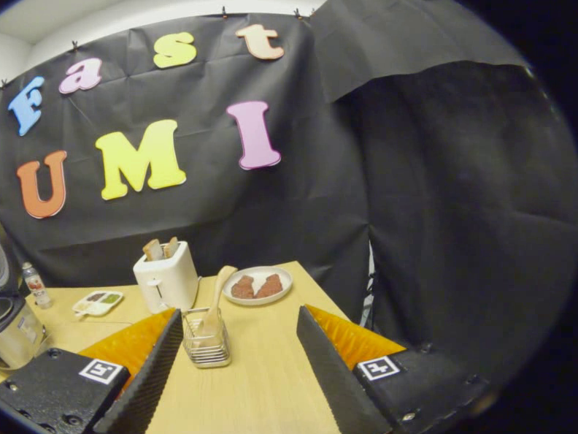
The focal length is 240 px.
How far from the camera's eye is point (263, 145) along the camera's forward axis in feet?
2.873

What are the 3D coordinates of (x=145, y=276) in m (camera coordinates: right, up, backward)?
(-0.327, -0.161, -0.458)

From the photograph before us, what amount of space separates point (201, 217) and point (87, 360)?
82.6cm

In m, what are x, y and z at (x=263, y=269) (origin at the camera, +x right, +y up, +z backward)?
(-0.076, -0.186, -0.711)

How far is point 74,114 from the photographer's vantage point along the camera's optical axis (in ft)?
1.910

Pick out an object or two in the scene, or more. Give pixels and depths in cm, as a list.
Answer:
- wooden spoon (216, 298): 38.8 cm
- toaster (166, 277): 47.5 cm
- chopstick holder (206, 343): 32.4 cm

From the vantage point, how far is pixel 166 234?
79.2 cm

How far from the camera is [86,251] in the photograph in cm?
66.9

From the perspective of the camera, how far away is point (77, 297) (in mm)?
522

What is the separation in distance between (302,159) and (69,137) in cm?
100.1

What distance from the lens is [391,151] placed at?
806 mm

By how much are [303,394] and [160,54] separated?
4.301 feet

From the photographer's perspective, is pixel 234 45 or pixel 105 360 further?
pixel 234 45

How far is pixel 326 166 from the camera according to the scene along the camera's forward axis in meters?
0.969

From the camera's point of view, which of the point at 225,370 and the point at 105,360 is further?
the point at 225,370

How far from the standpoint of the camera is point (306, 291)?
0.591 meters

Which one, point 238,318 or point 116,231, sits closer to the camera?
point 238,318

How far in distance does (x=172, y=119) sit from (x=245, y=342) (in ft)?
2.897
